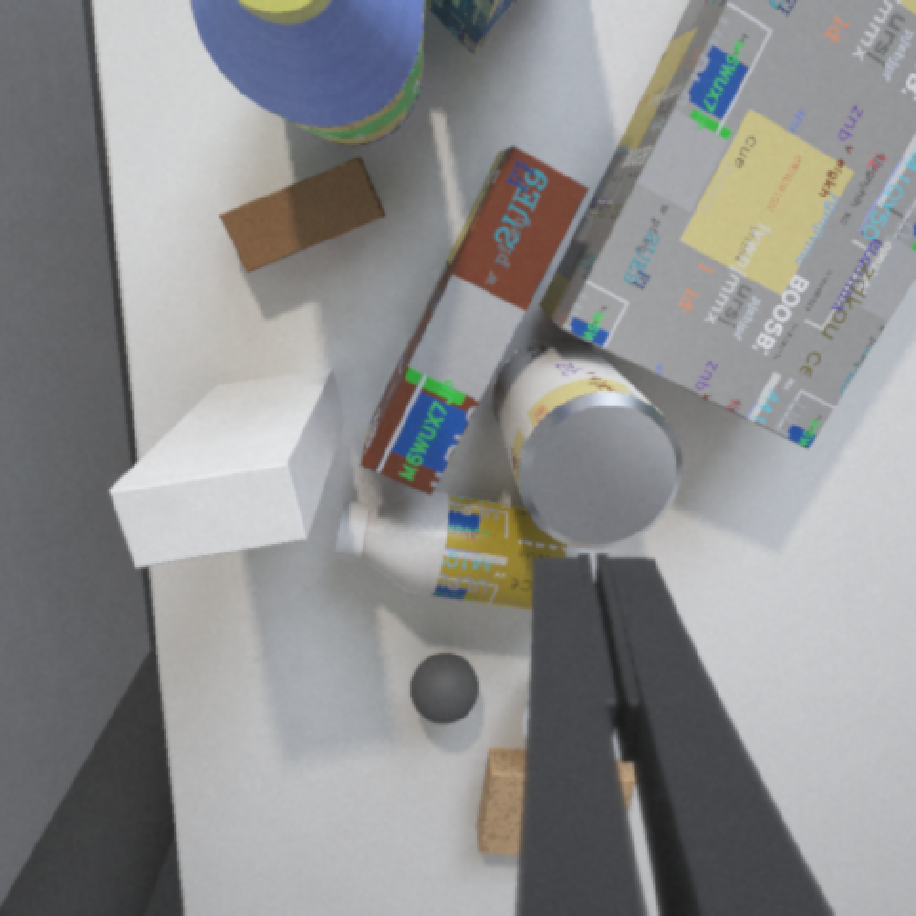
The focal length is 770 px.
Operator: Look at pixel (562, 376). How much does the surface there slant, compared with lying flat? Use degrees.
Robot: 90 deg
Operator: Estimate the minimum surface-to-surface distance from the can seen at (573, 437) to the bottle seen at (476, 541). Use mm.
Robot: 24 mm
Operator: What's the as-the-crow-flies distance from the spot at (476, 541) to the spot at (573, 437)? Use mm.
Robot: 111 mm
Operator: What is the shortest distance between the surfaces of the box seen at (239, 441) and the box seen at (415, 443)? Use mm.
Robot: 13 mm
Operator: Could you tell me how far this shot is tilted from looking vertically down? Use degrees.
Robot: 19 deg
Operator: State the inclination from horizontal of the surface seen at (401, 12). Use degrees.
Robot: 63 deg
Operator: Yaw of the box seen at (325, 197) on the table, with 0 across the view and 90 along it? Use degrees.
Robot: 22 deg
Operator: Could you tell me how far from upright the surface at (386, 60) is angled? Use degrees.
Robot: 27 deg
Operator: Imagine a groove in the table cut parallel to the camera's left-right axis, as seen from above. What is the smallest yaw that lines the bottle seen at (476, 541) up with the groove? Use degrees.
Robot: 11 deg
